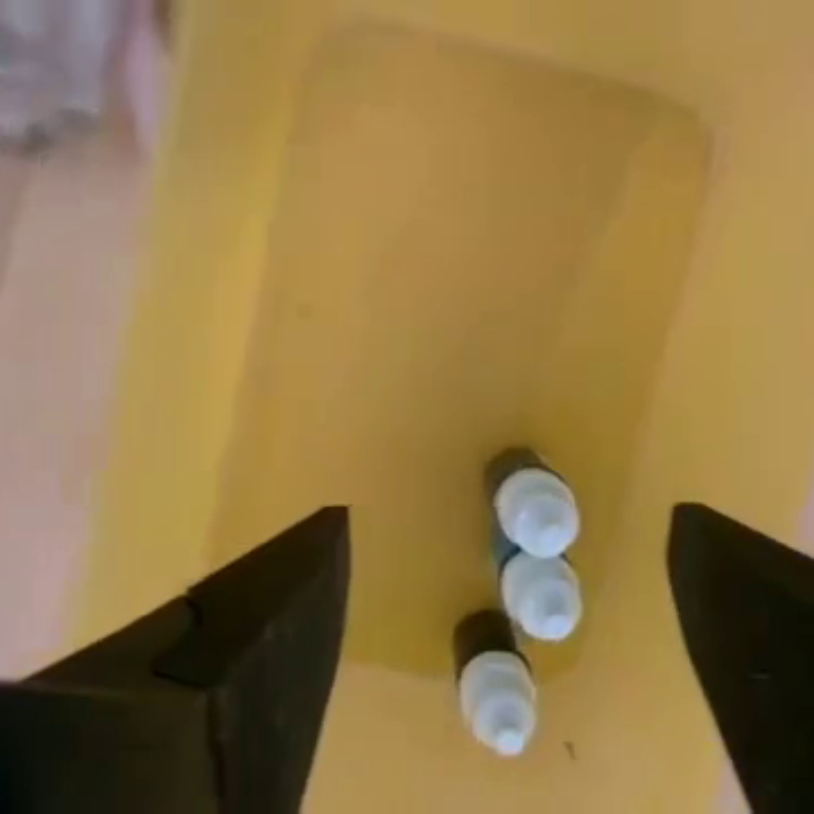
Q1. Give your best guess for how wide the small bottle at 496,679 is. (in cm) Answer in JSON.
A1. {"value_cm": 1.7}

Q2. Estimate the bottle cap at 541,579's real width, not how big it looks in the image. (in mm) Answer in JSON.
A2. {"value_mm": 18}

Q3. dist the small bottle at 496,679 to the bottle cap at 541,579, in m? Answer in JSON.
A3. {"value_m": 0.028}

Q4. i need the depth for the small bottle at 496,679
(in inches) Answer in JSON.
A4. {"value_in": 6.7}

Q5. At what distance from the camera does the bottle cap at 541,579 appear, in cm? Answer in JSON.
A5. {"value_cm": 16.4}

